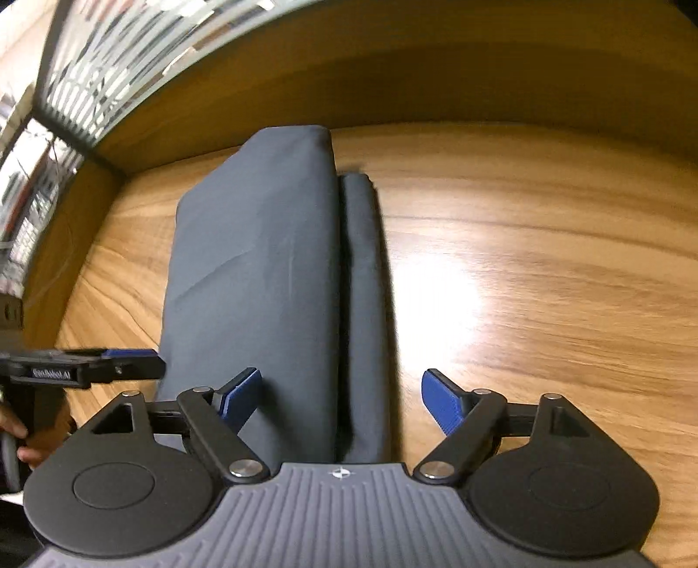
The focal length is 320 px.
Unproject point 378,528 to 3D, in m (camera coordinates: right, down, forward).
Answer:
(0.006, 0.037, 0.043)

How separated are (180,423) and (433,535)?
0.075 meters

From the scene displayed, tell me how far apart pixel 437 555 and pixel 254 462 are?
0.040 m

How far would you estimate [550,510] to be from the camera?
0.039 m

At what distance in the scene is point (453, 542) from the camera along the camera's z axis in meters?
0.038

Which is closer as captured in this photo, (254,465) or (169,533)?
(169,533)

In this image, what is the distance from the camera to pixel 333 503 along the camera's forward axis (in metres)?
0.049

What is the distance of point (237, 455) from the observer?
0.062 m

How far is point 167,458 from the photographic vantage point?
0.179 ft

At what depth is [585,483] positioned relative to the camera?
4.3 centimetres

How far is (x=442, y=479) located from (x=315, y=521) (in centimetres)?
2.6

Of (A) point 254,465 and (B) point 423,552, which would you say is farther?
(A) point 254,465

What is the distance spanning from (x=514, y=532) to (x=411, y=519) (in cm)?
1.8

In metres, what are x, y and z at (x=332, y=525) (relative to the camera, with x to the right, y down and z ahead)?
(-0.002, 0.037, 0.044)

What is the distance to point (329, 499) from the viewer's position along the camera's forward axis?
5.0 cm

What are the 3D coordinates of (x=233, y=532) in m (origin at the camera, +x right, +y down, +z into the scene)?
(-0.017, 0.037, 0.039)

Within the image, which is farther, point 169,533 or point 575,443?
point 575,443

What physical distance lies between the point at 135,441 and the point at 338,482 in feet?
0.151

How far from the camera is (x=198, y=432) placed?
7.0 centimetres

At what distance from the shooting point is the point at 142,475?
0.155 feet
